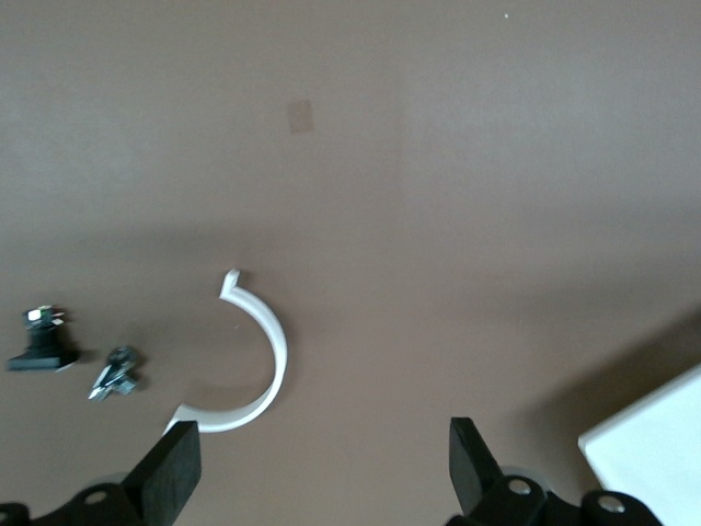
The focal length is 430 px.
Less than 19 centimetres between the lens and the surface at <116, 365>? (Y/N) N
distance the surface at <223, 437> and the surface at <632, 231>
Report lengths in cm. 49.7 centimetres
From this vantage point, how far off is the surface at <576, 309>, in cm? 45.9 centimetres
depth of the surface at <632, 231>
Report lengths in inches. 17.4 inches
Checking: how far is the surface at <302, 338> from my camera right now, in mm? 454 millimetres
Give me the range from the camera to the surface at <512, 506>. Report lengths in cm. 9.7 centimetres
